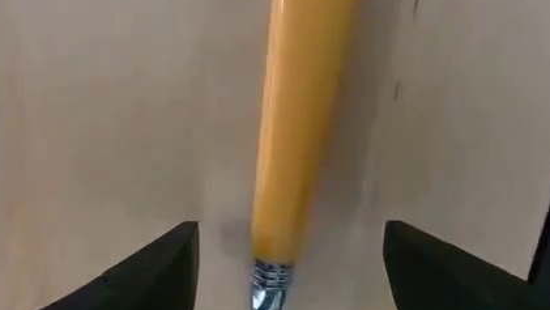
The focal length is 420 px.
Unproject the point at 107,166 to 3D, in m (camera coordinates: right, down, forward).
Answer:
(-0.045, 0.003, 0.112)

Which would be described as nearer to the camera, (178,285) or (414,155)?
(178,285)

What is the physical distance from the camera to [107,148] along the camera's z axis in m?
0.111

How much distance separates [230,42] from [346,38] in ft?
0.093

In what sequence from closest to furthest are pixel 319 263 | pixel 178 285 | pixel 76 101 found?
1. pixel 178 285
2. pixel 76 101
3. pixel 319 263

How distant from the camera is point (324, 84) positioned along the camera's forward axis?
0.344 ft

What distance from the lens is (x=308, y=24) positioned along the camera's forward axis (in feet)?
0.326

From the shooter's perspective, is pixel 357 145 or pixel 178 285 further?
pixel 357 145

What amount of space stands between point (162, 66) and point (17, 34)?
0.114 feet

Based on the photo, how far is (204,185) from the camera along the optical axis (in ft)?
0.382

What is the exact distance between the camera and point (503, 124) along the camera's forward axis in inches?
4.65

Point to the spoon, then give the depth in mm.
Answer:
[294, 153], 110 mm

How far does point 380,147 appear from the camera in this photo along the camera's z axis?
11.7 centimetres

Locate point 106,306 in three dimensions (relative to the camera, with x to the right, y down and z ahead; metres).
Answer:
(-0.025, 0.022, 0.060)

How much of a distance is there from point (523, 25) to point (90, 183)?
120 millimetres

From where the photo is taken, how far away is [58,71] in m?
0.103

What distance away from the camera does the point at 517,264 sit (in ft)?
0.443

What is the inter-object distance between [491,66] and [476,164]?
0.090ft
